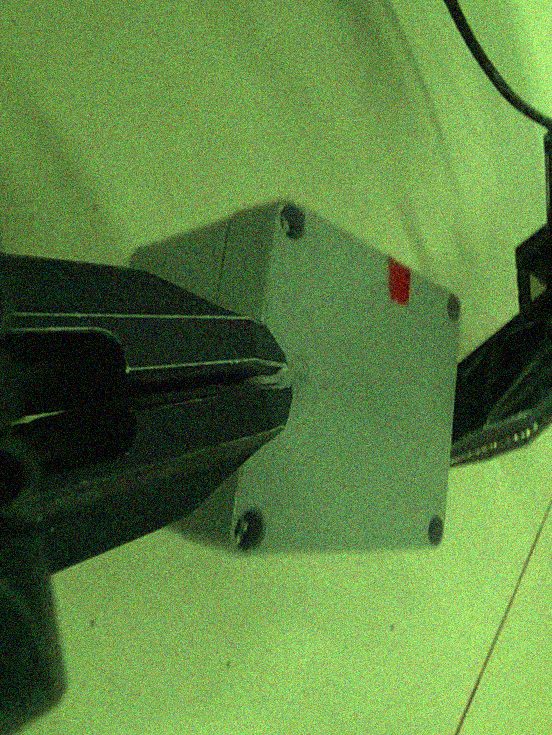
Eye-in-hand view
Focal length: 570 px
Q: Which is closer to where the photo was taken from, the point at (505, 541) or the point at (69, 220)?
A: The point at (69, 220)
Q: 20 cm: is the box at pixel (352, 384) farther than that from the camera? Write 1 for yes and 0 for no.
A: 0
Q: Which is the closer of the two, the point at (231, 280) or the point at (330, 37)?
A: The point at (231, 280)
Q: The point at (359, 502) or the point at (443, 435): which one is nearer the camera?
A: The point at (359, 502)
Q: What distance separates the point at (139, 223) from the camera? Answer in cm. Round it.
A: 15 cm
